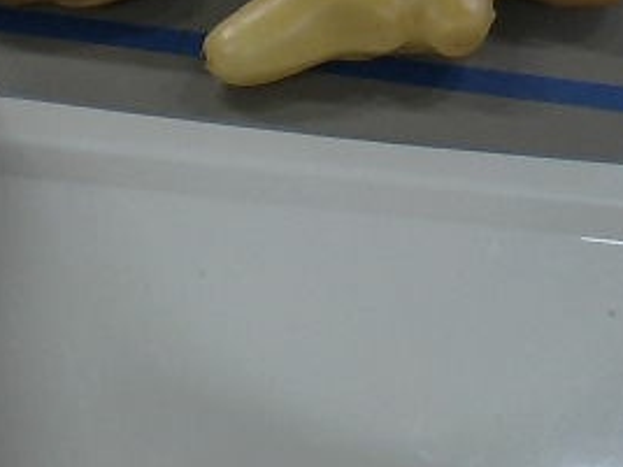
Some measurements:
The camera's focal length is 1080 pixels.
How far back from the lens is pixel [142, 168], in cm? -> About 27.5 centimeters from the camera.
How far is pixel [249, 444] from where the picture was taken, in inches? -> The depth is 9.1 inches.
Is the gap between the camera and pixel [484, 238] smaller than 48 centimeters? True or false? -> true
